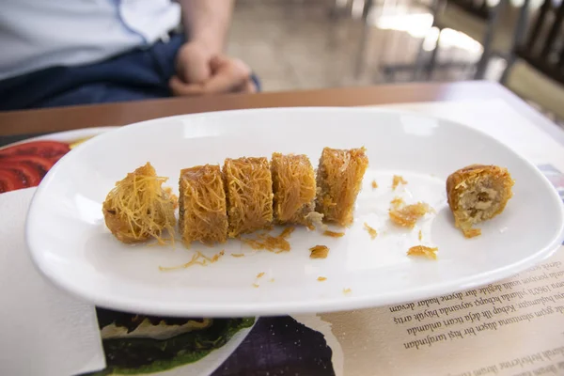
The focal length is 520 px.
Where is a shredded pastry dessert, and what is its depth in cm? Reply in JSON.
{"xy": [140, 208], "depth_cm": 24.5}
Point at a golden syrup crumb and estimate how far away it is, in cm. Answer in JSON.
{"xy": [195, 261], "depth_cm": 24.5}
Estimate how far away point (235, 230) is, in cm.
25.7
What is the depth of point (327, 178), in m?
0.267
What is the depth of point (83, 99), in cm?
35.7
